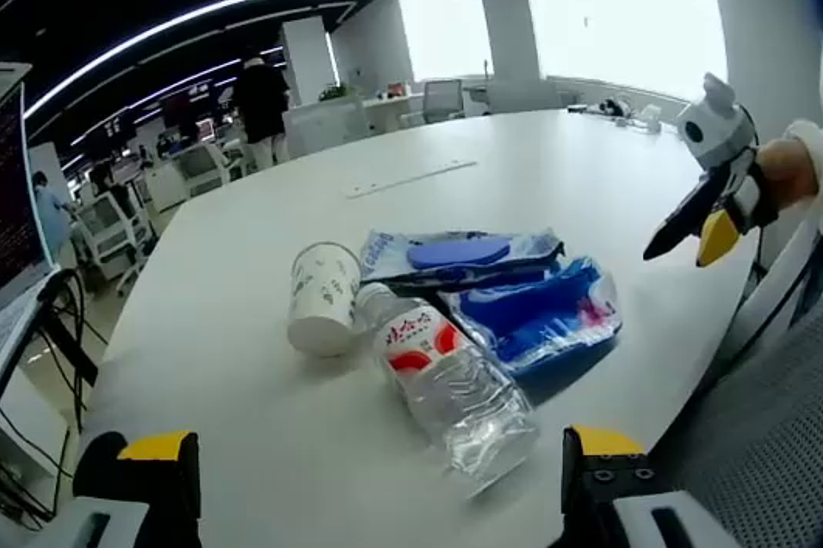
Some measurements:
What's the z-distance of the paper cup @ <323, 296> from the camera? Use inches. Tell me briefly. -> Seen from the camera, the paper cup @ <323, 296> lies at a depth of 9.8in.
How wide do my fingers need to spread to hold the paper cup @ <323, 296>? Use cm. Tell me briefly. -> Measured across, the paper cup @ <323, 296> comes to 5.2cm.
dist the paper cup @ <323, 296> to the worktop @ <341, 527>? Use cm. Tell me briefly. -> The segment joining the paper cup @ <323, 296> and the worktop @ <341, 527> has a length of 16.6cm.
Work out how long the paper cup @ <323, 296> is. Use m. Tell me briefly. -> The overall length of the paper cup @ <323, 296> works out to 0.098m.
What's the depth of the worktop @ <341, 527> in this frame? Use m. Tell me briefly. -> The worktop @ <341, 527> is at a depth of 0.156m.
